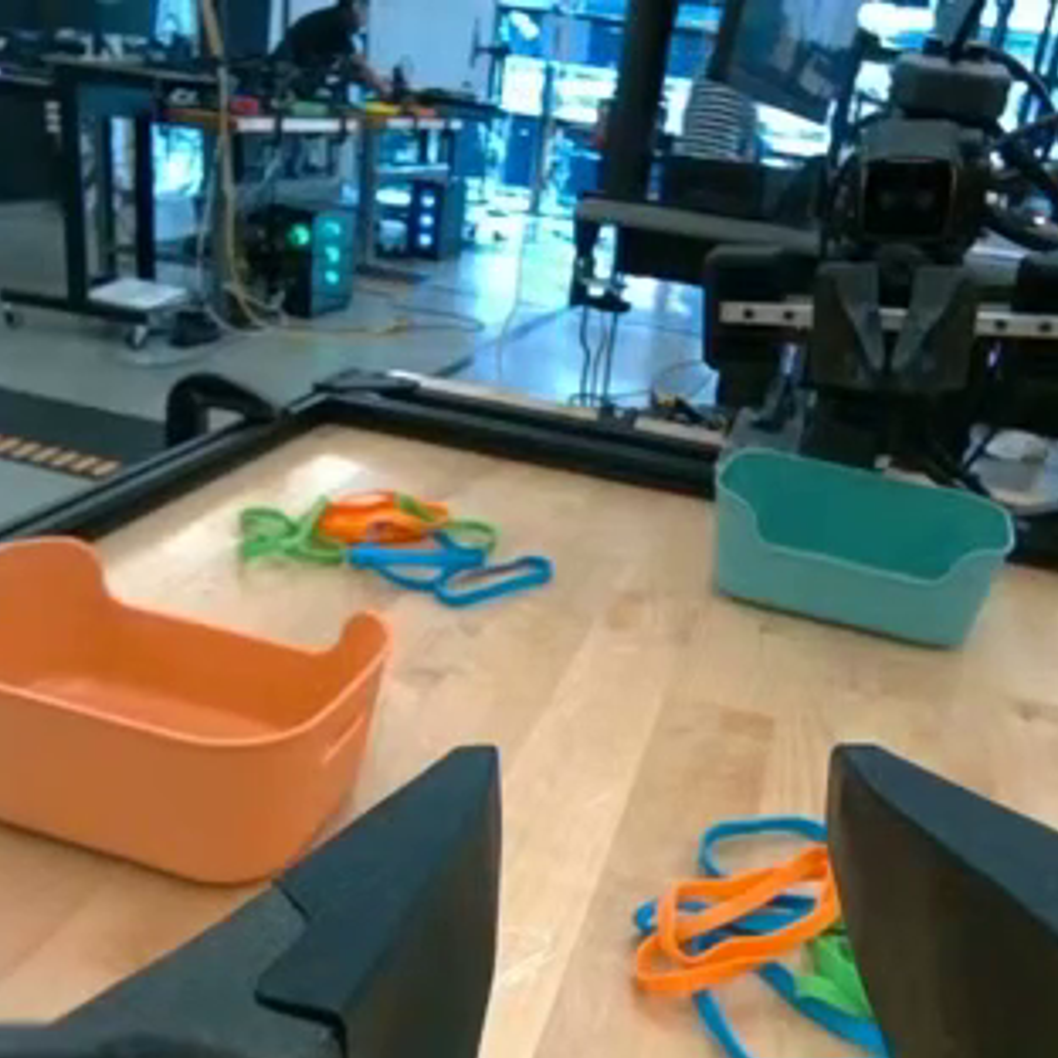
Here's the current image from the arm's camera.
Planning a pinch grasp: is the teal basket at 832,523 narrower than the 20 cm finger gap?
yes

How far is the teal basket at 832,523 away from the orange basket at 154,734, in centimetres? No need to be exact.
44

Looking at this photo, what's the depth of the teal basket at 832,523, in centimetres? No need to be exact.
64

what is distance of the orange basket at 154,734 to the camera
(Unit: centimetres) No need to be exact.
30

